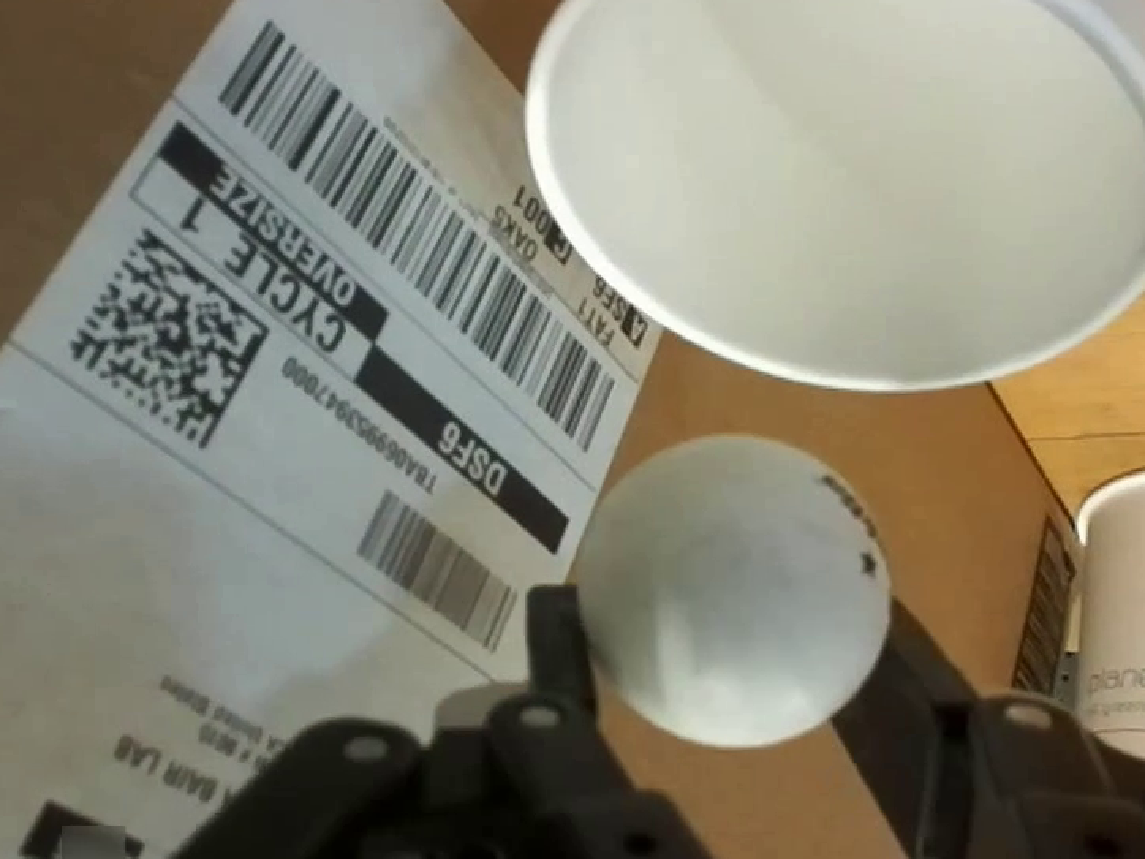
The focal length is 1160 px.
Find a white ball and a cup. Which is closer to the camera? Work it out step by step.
White ball: at (734, 589), depth ≈ 14.8 cm
Cup: at (861, 166), depth ≈ 18.8 cm
Depths: 14.8 < 18.8
Closer to the camera: white ball
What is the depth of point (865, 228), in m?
0.19
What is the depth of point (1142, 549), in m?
0.35
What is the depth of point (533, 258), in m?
0.20
